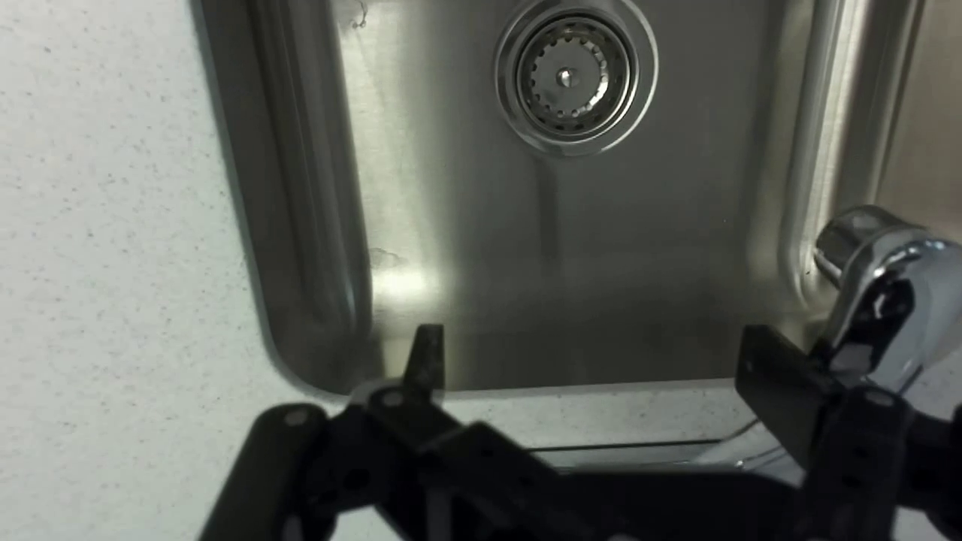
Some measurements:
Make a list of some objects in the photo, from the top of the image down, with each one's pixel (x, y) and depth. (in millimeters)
- metal sink strainer: [574, 77], 409 mm
- stainless steel sink: [580, 192], 428 mm

